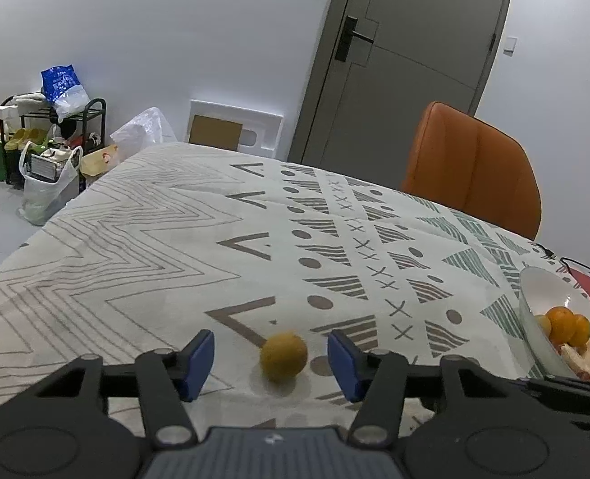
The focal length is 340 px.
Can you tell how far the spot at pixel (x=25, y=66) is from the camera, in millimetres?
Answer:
The spot at pixel (x=25, y=66) sits about 1235 millimetres away.
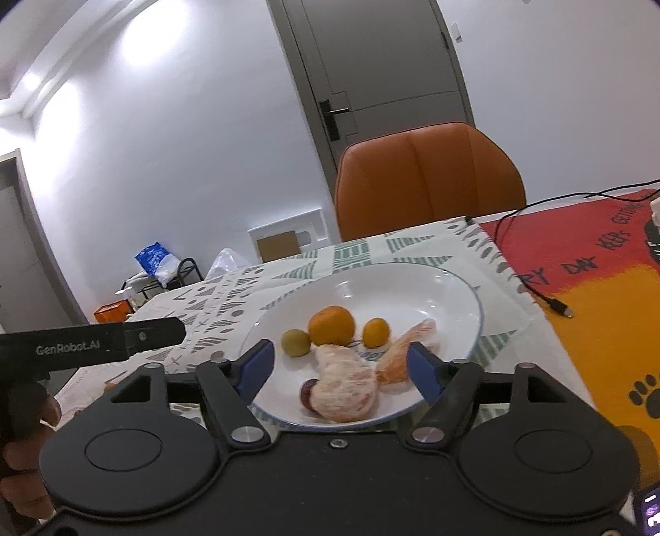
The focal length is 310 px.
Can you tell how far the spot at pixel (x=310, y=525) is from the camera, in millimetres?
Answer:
The spot at pixel (x=310, y=525) sits about 35 millimetres away.
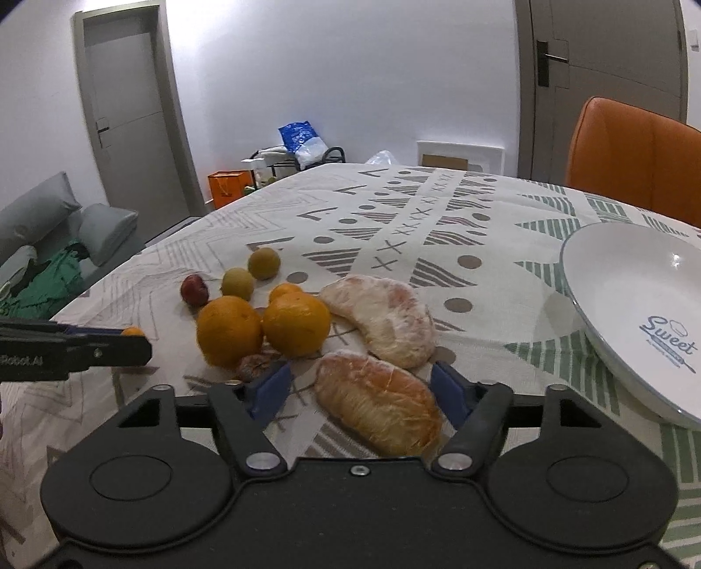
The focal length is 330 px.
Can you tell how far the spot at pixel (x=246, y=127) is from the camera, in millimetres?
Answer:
The spot at pixel (x=246, y=127) sits about 2064 millimetres away.
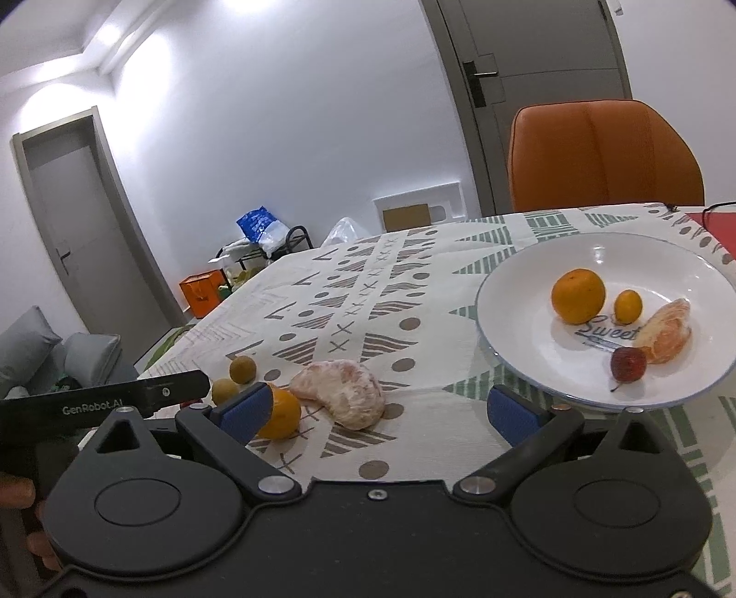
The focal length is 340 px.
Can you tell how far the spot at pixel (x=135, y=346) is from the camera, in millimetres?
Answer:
The spot at pixel (x=135, y=346) sits about 2209 millimetres away.
